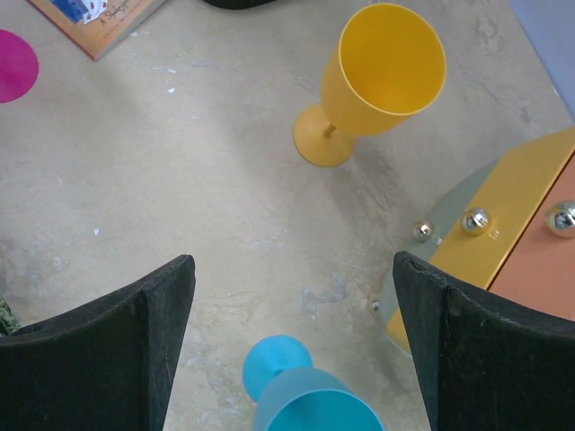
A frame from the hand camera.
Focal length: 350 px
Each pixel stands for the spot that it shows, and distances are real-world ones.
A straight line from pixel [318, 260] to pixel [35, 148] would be 12.1 inches long.
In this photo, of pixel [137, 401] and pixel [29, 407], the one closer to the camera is pixel [29, 407].
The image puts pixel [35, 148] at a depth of 13.4 inches.
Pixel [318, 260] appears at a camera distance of 15.4 inches.
